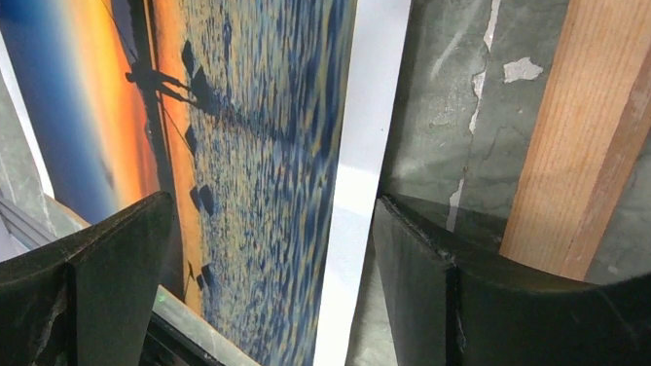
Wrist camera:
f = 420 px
Would you say the board located at [173, 18] is less than 22 cm from the gripper's fingertips? Answer in JSON.
Answer:
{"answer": true}
